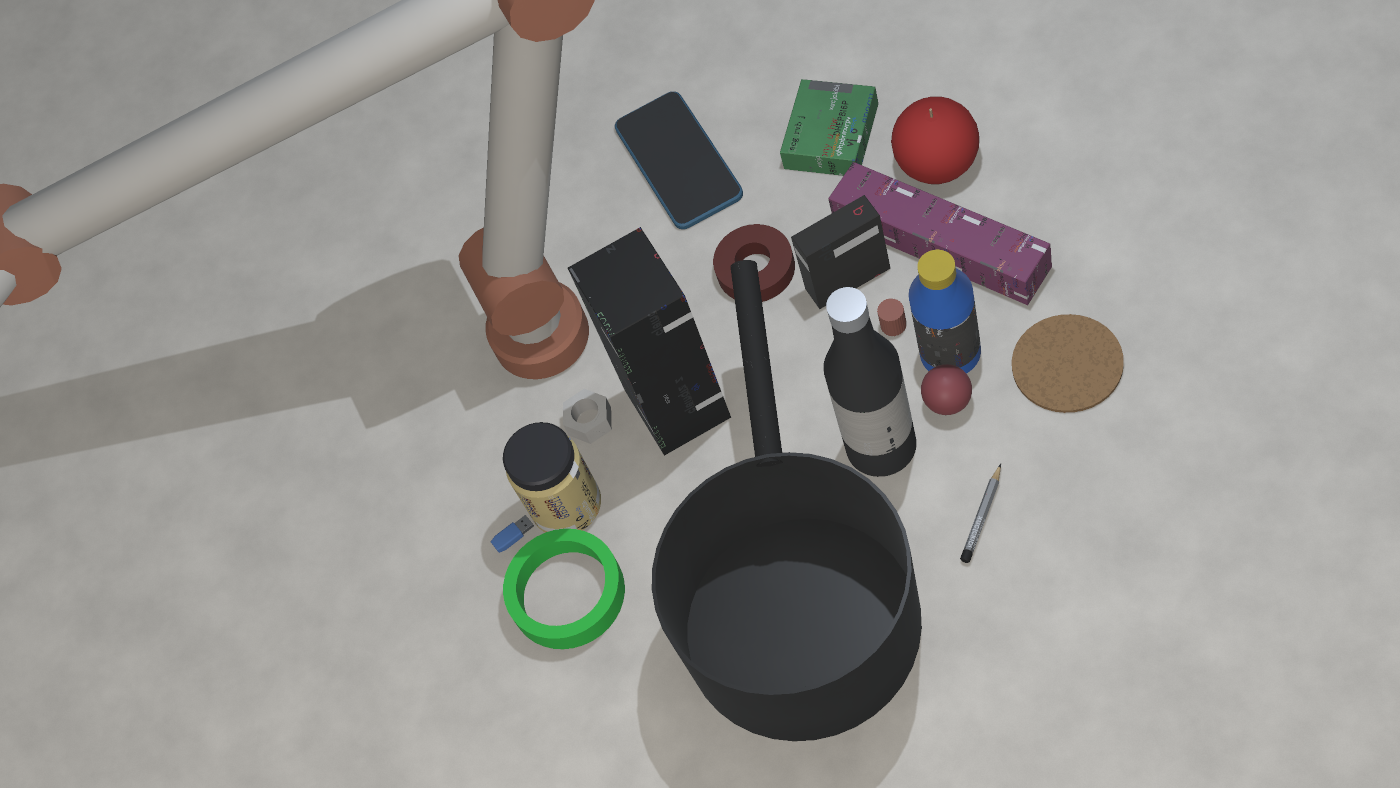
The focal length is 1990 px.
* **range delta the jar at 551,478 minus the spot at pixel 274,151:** -0.35 meters.
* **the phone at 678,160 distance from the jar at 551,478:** 0.39 meters.
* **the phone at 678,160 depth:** 1.85 meters.
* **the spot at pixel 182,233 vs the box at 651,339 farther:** The spot at pixel 182,233.
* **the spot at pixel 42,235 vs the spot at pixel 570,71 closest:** The spot at pixel 42,235.
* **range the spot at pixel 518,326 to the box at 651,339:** 0.18 meters.
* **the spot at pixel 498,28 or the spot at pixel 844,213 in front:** The spot at pixel 498,28.
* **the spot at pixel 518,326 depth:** 1.70 meters.
